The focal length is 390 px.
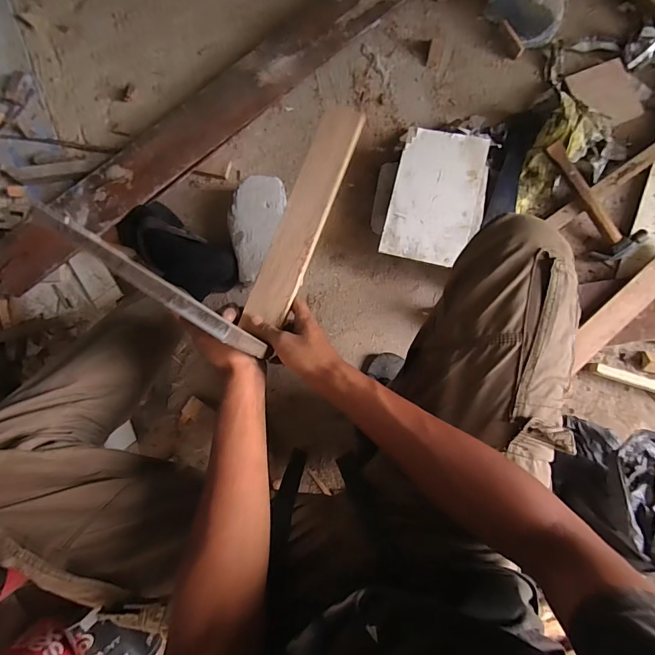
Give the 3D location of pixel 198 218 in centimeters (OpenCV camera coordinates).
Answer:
(-26.7, -22.5, 81.1)

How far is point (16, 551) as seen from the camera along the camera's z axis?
40.6cm

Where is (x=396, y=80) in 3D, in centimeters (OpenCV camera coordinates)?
(14.6, -51.7, 82.3)

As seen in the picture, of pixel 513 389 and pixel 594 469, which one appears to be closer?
pixel 513 389

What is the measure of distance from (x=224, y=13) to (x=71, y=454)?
3.042ft

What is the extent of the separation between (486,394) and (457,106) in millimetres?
662

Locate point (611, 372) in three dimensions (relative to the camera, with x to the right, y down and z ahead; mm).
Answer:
(505, 79, 698)

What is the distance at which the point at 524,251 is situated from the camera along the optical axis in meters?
0.427

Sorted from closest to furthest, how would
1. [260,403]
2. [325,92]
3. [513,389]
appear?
[513,389] → [260,403] → [325,92]

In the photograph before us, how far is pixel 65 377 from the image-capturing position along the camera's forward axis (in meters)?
0.526

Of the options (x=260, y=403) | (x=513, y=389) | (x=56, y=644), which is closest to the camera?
(x=513, y=389)

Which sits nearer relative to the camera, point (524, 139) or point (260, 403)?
point (260, 403)

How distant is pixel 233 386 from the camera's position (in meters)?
0.440

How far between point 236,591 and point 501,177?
76.6cm

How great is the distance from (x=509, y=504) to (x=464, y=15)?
95.3cm

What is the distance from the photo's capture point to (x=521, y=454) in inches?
15.72

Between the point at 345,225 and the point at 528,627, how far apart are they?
0.667m

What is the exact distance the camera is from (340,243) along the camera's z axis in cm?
79.1

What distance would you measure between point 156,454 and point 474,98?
95.3cm

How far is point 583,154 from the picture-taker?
0.734 metres

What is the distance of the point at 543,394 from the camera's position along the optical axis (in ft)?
1.328

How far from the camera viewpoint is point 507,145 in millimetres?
752

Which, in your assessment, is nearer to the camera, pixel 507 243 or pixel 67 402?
pixel 507 243
